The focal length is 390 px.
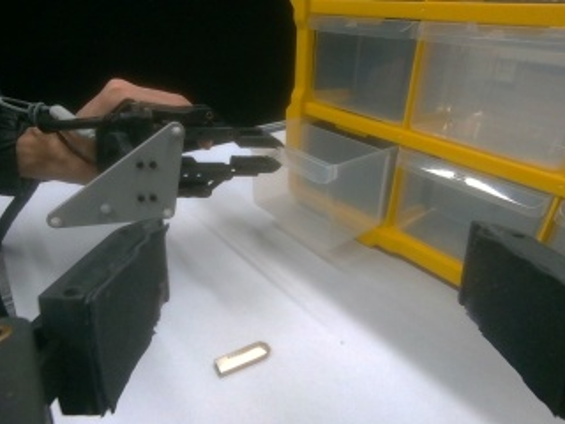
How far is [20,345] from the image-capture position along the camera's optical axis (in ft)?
0.175

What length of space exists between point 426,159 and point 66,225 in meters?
0.259

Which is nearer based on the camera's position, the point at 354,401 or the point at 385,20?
the point at 354,401

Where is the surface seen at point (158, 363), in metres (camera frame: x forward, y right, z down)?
(0.255, -0.083, 0.101)

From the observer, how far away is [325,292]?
321 mm

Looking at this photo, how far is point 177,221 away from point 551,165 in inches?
13.01

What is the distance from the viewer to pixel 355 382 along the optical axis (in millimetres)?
246

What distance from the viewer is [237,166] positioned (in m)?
0.317

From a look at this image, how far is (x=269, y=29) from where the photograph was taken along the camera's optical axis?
0.800 metres

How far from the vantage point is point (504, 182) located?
267 mm

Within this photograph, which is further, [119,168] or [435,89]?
[435,89]

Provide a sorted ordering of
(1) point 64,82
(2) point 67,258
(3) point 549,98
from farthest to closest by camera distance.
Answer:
(1) point 64,82
(2) point 67,258
(3) point 549,98

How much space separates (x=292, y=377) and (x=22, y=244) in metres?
0.294

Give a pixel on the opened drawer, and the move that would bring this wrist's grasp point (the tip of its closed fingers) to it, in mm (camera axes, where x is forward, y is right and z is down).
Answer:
(329, 181), offset (181, 28, -30)

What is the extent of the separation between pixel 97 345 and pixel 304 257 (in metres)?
0.306

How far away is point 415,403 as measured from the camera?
0.234 m

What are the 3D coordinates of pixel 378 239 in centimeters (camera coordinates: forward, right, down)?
(36.5, 9.1, 2.6)

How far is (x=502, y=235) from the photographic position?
0.086 meters
